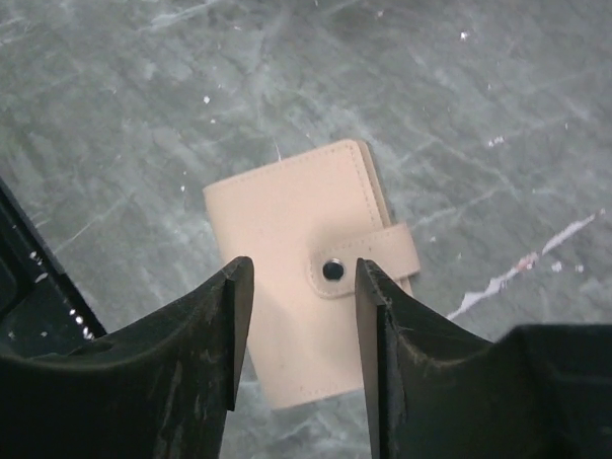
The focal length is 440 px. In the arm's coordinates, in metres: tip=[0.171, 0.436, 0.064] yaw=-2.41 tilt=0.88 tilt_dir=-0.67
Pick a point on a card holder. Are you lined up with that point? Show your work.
Card holder: pixel (298, 215)
Spot straight below the gripper: (325, 257)
Offset right in the image: about -0.012 m
Offset up in the image: about 0.018 m
Image right, in the arm's axes = (cos(yaw), sin(yaw)) = (cos(-2.41), sin(-2.41)) = (-0.744, -0.668)
Image up, in the arm's axes = (-sin(yaw), cos(yaw)) = (0.668, -0.744)
Move = offset right * image right + offset up * image up = -0.012 * (-0.744, -0.668) + 0.018 * (0.668, -0.744) = (0.021, -0.005) m
New position = tip + move = (0.171, 0.436) + (0.021, -0.005) = (0.192, 0.431) m
Distance to move = sqrt(0.021^2 + (-0.005)^2) = 0.022 m
Lined up (within 0.02 m)? 0.022 >= 0.02, so no
